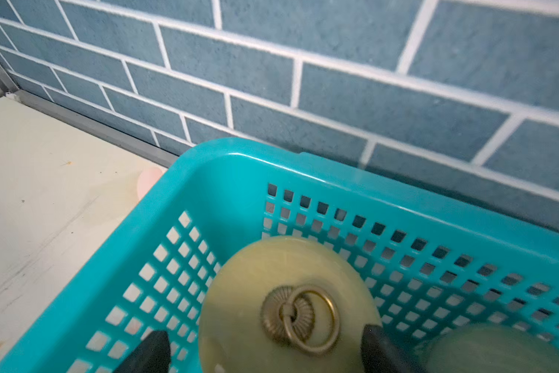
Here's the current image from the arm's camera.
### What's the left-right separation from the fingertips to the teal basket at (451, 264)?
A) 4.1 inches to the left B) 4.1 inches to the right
B

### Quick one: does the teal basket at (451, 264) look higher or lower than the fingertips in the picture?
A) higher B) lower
A

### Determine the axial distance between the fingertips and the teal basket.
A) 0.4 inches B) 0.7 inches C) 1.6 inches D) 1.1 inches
C

